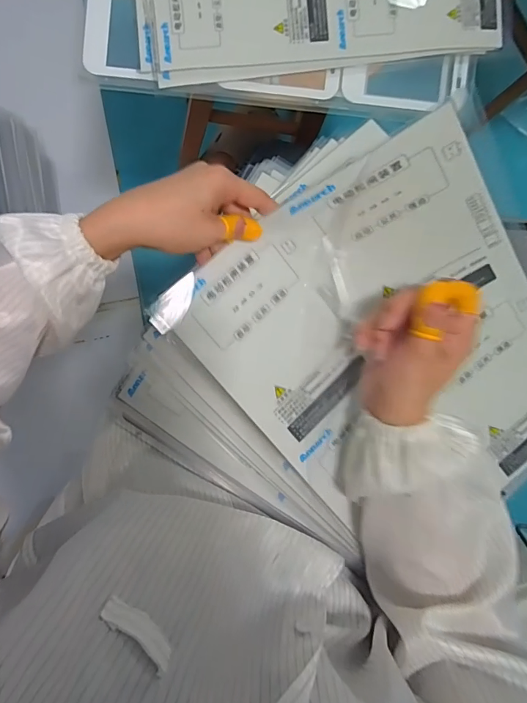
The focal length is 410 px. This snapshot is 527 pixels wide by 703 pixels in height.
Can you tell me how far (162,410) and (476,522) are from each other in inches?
11.36

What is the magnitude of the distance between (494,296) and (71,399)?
0.920m

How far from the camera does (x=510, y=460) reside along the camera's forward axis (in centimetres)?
47.2

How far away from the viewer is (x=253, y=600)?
323 millimetres

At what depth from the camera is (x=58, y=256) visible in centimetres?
25.3

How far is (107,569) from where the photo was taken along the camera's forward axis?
0.829ft

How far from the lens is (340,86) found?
42.6 cm

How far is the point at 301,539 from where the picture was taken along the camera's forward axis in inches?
15.43

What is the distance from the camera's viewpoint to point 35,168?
31.01 inches

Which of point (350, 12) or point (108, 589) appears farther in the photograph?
point (350, 12)

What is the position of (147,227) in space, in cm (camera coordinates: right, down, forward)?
(-8.5, -9.0, 27.9)

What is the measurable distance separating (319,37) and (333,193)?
0.735 ft

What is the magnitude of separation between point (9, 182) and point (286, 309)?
0.666 metres

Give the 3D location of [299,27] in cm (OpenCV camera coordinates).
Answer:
(3.5, -34.2, 40.8)

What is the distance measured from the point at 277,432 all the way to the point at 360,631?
170 millimetres

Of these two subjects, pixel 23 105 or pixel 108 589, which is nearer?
pixel 108 589

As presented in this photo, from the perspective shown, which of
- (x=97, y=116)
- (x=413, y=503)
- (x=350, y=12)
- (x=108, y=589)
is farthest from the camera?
(x=97, y=116)

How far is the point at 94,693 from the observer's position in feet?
0.685

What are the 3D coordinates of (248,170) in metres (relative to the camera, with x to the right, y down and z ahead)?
(-0.019, -0.190, 0.411)

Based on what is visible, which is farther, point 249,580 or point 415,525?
point 415,525

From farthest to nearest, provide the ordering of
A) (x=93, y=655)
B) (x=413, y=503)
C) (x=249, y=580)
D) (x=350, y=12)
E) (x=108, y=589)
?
1. (x=350, y=12)
2. (x=413, y=503)
3. (x=249, y=580)
4. (x=108, y=589)
5. (x=93, y=655)

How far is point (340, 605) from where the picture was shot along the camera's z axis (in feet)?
1.296

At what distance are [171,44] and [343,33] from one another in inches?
7.14
